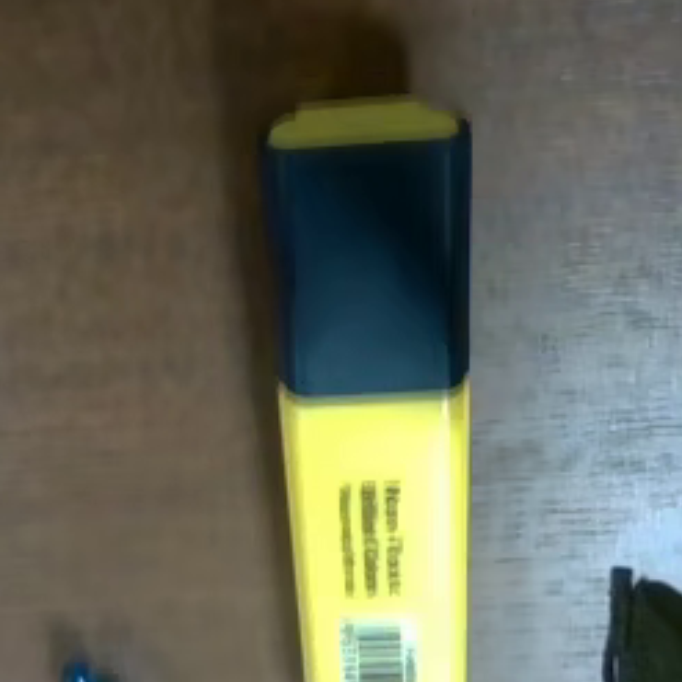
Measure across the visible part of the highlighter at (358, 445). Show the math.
True span ≈ 2.4 cm
Edge pixels: (283, 445), (468, 445)
Span in the image = 468 - 283 = 185 px
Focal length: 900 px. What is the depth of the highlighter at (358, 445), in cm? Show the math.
Depth = focal length · true span / span in the image = 900 · 2.4 / 185 = 11.7 cm
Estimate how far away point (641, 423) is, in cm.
13.5
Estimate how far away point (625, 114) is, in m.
0.116
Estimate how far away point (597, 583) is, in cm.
14.8
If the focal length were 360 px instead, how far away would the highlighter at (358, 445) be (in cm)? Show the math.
Depth = focal length · true span / span in the image = 360 · 2.4 / 185 = 4.7 cm
